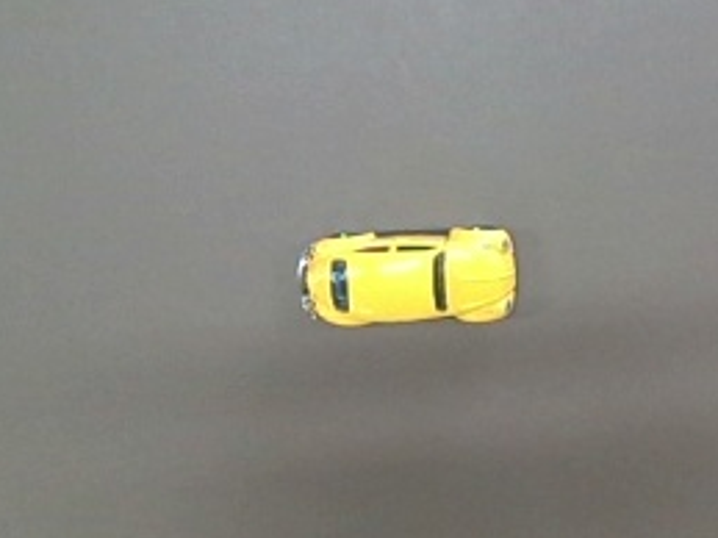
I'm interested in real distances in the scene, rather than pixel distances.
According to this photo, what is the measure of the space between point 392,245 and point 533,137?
0.091m

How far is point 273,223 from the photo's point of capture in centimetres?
56.3

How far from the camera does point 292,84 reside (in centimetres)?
55.0

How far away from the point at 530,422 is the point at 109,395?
0.730 ft

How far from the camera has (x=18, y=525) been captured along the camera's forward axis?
1.989ft

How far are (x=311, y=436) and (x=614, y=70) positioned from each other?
0.247m

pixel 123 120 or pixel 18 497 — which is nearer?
pixel 123 120

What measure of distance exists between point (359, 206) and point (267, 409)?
0.118 metres

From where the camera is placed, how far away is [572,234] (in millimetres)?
546

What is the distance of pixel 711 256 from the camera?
0.539 meters

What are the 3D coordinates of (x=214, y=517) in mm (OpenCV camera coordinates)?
(-75, 132, 593)

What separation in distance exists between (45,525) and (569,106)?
1.170ft

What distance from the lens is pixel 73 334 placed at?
585 millimetres

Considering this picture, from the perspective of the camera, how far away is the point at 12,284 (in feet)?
1.916

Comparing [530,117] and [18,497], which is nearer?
[530,117]

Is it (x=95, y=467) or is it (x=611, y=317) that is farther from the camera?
(x=95, y=467)

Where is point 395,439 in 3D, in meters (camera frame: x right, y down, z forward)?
(0.020, 0.089, 0.575)

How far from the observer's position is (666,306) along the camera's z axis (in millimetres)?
546

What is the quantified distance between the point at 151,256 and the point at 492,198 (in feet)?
0.588

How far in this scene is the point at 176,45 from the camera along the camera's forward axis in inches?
21.78

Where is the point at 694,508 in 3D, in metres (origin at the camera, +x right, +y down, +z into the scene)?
(0.178, 0.127, 0.562)
